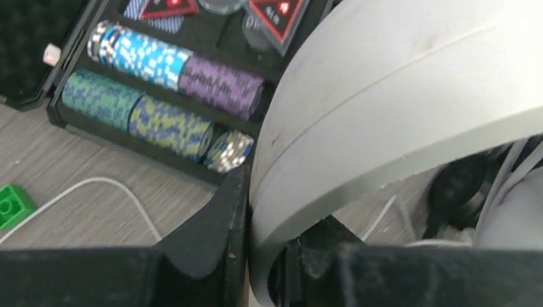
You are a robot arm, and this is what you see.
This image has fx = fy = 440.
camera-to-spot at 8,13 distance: 15.2 inches.
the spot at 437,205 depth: 15.2 inches.
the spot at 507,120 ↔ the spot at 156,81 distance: 14.2 inches.
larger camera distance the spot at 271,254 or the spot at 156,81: The spot at 156,81.
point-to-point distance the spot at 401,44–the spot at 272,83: 12.5 inches.
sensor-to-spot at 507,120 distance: 2.5 inches.
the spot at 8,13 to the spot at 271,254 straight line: 15.8 inches.
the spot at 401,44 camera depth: 3.1 inches.
